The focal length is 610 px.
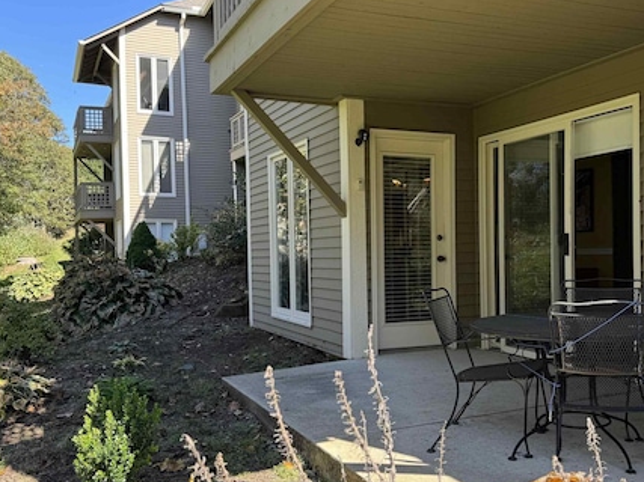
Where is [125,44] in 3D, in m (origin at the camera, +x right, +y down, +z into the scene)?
(-5.16, -5.21, 16.78)

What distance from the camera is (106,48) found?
54.6ft

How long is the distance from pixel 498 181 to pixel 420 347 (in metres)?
1.79

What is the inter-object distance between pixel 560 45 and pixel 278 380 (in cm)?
328

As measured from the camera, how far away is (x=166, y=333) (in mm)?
7939

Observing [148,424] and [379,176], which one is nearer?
[148,424]

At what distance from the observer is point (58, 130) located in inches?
1030

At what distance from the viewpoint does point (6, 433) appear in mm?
4291

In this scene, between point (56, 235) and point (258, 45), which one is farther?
point (56, 235)

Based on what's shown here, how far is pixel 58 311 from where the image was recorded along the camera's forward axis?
9.70 m

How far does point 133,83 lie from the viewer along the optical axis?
16.8m

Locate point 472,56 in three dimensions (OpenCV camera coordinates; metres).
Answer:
(1.09, -1.32, 4.33)

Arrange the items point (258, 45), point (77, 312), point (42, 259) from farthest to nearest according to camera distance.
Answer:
point (42, 259)
point (77, 312)
point (258, 45)

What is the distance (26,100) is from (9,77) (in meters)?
0.90

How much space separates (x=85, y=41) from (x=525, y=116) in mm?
14485

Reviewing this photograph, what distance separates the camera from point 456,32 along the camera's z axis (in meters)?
3.82

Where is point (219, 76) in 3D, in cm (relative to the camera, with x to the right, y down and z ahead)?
(-82, -134, 507)

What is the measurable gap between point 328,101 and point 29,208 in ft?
65.2

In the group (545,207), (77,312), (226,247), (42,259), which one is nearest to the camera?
(545,207)

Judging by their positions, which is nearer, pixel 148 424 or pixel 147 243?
pixel 148 424

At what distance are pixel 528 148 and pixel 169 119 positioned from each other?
1369cm

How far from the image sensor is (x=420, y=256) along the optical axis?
5942 mm

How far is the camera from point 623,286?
14.4 ft
